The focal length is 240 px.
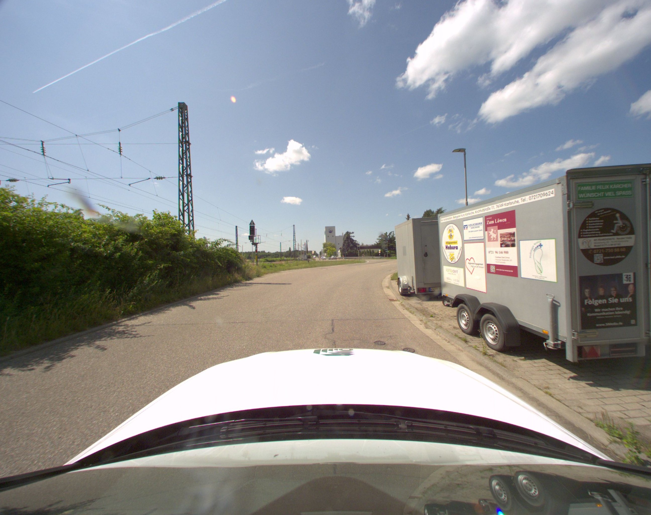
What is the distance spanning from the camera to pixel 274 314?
626 centimetres

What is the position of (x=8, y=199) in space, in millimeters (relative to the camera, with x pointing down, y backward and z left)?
(-1080, -4693, 6194)

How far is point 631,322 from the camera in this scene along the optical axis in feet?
9.17

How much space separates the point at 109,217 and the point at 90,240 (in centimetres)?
169

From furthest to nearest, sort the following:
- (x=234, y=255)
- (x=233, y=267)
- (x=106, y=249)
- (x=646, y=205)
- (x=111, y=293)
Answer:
(x=233, y=267), (x=234, y=255), (x=111, y=293), (x=106, y=249), (x=646, y=205)

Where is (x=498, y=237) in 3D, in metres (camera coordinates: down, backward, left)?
(-0.29, -3.82, -2.64)

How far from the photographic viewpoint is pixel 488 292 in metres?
4.12

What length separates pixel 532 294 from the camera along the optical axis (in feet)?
10.6

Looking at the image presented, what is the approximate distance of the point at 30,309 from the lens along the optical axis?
4517 mm

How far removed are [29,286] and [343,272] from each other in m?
16.8

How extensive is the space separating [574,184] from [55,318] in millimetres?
8723

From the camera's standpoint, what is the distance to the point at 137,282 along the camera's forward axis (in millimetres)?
7524

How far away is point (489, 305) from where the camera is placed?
3.75 metres

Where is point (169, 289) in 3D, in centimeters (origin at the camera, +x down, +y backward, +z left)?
(117, -857, 566)

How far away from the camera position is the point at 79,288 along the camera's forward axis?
6102 mm

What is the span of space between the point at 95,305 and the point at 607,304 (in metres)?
9.12

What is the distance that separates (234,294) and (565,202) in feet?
32.0

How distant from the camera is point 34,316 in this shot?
4.60 metres

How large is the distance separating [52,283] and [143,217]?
3.39 metres

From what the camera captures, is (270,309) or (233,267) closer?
(270,309)

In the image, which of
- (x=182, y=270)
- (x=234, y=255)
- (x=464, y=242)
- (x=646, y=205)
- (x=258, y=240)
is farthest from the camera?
(x=258, y=240)

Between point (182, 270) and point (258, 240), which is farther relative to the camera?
point (258, 240)

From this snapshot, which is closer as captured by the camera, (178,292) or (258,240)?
(178,292)
